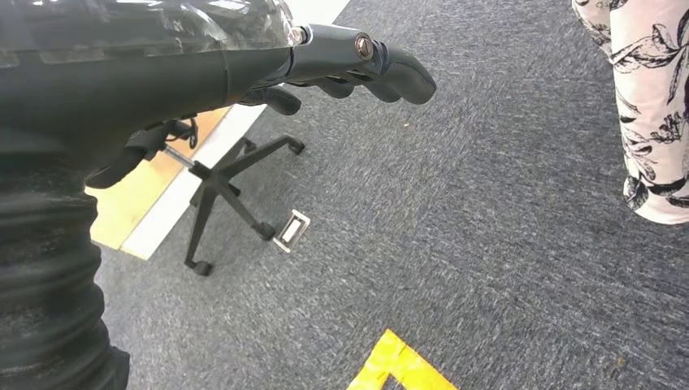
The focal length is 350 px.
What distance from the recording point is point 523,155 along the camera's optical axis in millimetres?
493

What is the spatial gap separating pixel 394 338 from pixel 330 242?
0.645 feet

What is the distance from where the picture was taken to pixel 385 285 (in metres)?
0.505

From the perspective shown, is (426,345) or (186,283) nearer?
(426,345)

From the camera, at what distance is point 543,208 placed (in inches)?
17.50

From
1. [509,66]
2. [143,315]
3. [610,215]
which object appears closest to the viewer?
[610,215]

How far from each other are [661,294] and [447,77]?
0.453m

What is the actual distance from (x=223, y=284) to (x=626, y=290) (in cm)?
63.7

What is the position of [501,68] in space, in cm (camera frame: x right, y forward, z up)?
(26.4, 58.9, 21.7)

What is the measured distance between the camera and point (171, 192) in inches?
37.28

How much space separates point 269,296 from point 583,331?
18.10 inches

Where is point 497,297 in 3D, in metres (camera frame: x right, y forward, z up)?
(0.184, 0.422, -0.121)

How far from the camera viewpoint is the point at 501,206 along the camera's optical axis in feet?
1.553

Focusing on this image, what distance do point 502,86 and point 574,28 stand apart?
141mm

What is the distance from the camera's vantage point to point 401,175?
588 millimetres

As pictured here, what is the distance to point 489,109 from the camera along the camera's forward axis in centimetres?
56.2

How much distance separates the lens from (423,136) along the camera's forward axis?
23.75 inches

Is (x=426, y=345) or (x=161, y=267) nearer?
(x=426, y=345)

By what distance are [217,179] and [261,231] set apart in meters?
0.157

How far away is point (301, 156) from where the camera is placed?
2.489ft

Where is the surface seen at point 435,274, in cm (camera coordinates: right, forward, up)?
(12.2, 47.5, -10.4)

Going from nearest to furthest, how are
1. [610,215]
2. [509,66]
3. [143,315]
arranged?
1. [610,215]
2. [509,66]
3. [143,315]

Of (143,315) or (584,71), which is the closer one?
(584,71)
